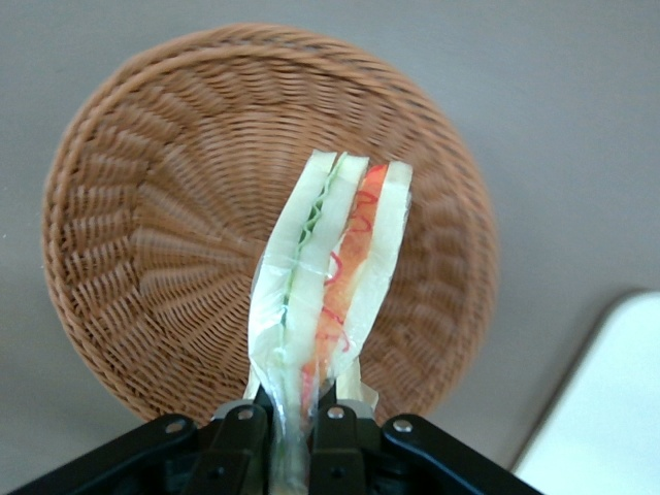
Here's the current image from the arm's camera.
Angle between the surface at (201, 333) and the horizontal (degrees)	3
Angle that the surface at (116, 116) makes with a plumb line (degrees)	30
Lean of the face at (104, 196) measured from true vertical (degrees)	31
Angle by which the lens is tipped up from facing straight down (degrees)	15
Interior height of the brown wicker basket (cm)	4.6
